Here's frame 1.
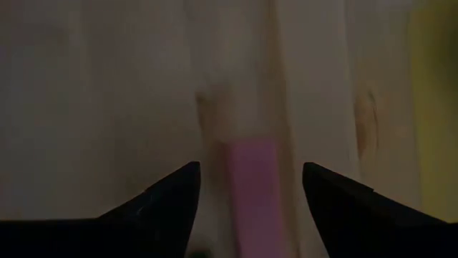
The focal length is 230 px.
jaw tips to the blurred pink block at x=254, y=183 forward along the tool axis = 12 mm
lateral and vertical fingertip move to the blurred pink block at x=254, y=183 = 2 mm to the right, 16 mm down
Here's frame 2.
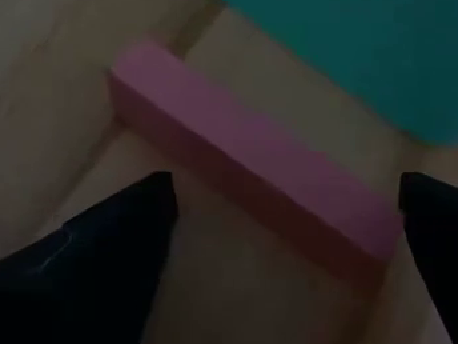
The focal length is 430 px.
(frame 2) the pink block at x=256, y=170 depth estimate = 89 mm
